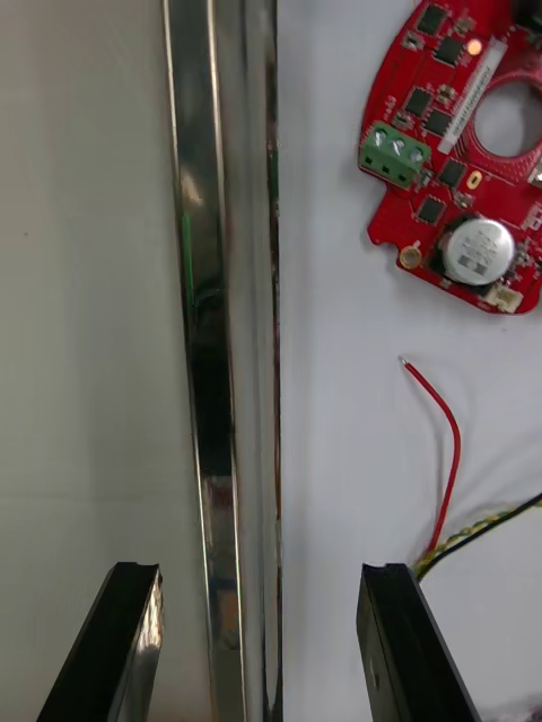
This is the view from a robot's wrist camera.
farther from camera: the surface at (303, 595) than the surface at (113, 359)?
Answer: Yes
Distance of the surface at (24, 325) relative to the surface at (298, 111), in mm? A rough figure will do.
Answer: 105mm
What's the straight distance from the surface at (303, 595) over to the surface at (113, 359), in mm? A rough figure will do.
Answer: 112mm
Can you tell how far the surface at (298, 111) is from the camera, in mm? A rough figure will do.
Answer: 120mm
